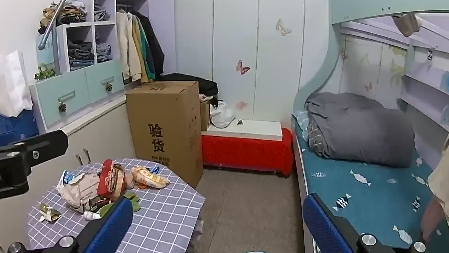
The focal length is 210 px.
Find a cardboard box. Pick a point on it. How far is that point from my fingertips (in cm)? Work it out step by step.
Where the fingertips would meet: pixel (219, 195), depth ≈ 12.9 cm
Cardboard box: pixel (204, 107), depth ≈ 174.3 cm
Forward = object depth − fingertip depth = 174.3 − 12.9 = 161.4 cm
Right of the fingertips ≈ -11.8 cm
Down from the fingertips ≈ -28.3 cm
Straight-line distance = √(forward² + right² + down²) = √(161.4² + (-11.8)² + (-28.3)²) = 164.3 cm
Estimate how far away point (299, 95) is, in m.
1.79
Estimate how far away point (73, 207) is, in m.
0.50
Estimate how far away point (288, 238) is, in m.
1.22
